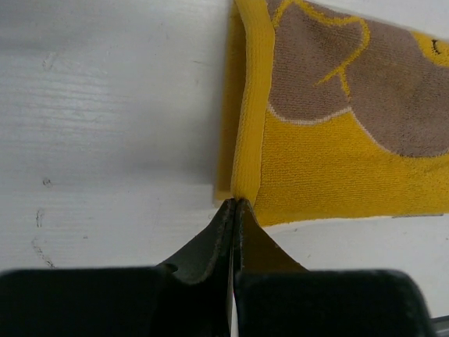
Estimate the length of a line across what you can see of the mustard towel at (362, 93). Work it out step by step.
Real span: about 12.6 cm
Opposite edges: (356, 216), (366, 20)
Span in pixels = sqrt((366 - 356)^2 + (216 - 20)^2) = 196 px
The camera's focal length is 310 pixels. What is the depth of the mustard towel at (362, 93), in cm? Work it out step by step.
Depth = focal length * real span / span in pixels = 310 * 12.6 / 196 = 19.9 cm
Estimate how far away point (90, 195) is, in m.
0.17
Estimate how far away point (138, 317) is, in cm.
3.1
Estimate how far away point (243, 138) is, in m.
0.16
